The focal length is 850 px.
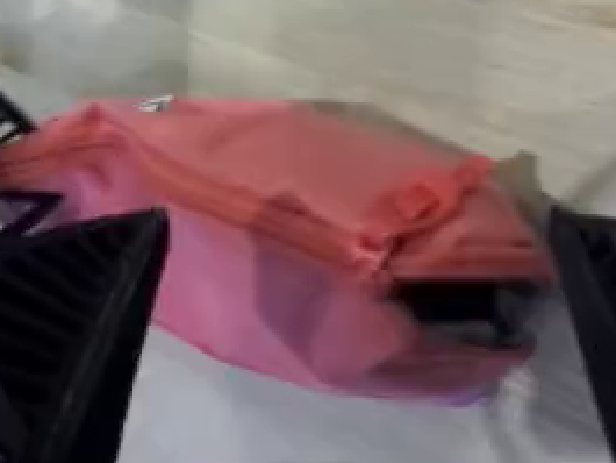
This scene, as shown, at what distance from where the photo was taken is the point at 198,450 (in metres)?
0.37

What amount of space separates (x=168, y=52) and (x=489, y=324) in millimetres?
187

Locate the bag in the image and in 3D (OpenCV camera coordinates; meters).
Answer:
(268,224), at (-0.011, -0.002, 0.251)

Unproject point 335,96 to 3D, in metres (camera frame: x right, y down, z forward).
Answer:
(0.011, -0.053, 0.330)

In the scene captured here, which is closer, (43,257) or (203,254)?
(43,257)

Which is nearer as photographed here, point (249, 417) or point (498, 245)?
point (498, 245)

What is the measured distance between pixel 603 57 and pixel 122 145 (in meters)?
0.17

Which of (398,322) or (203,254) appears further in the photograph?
(203,254)

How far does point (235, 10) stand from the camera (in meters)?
0.35

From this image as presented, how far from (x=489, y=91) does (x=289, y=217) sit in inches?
4.00

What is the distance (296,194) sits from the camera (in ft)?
0.81

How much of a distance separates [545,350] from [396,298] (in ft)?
0.28

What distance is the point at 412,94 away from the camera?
0.32m

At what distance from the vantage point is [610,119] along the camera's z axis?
28.5cm

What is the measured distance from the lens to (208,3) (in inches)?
13.88

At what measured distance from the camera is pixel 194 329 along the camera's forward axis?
309 millimetres

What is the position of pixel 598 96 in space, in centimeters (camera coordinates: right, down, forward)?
(10.0, -4.6, 28.6)

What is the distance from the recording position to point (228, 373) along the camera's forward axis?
363 mm
